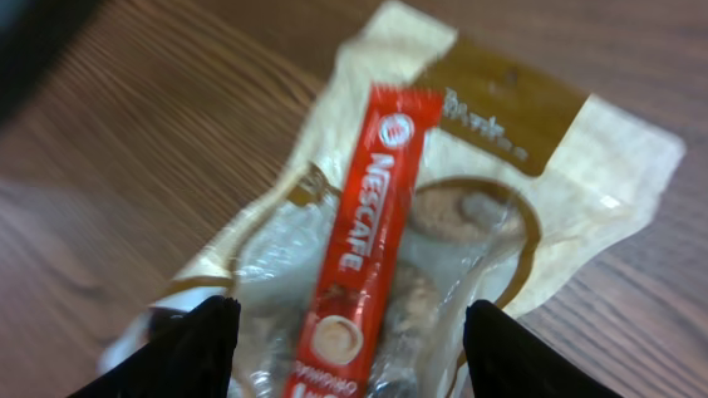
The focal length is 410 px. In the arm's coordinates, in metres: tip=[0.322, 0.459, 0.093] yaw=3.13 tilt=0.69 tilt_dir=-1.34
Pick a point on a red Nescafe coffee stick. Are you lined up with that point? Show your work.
Red Nescafe coffee stick: pixel (347, 310)
Spot straight below the gripper: (385, 300)
Gap right in the image ≈ -0.014 m
Gap up in the image ≈ -0.004 m
Image right, in the arm's axes = (cos(yaw), sin(yaw)) = (cos(3.13), sin(3.13)) = (-1.000, 0.012)
Image up, in the arm's axes = (-sin(yaw), cos(yaw)) = (-0.012, -1.000)
Move = gap right × image right + gap up × image up = -0.014 × (-1.000, 0.012) + (-0.004) × (-0.012, -1.000) = (0.014, 0.004) m
New position = tip + move = (0.322, 0.459) + (0.014, 0.004) = (0.336, 0.463) m
Length of the move = √(0.014² + 0.004²) = 0.015 m
Lined up (within 0.02 m)? 0.015 < 0.02, so yes
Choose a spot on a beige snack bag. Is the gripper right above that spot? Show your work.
Beige snack bag: pixel (547, 167)
Spot straight below the gripper: (385, 300)
Gap right in the image ≈ 0.065 m
Gap up in the image ≈ 0.053 m
Image right, in the arm's axes = (cos(yaw), sin(yaw)) = (cos(3.13), sin(3.13)) = (-1.000, 0.012)
Image up, in the arm's axes = (-sin(yaw), cos(yaw)) = (-0.012, -1.000)
Move = gap right × image right + gap up × image up = 0.065 × (-1.000, 0.012) + 0.053 × (-0.012, -1.000) = (-0.066, -0.052) m
New position = tip + move = (0.322, 0.459) + (-0.066, -0.052) = (0.256, 0.407) m
Length of the move = √((-0.066)² + (-0.052)²) = 0.084 m
Lined up (within 0.02 m)? 0.084 ≥ 0.02, so no
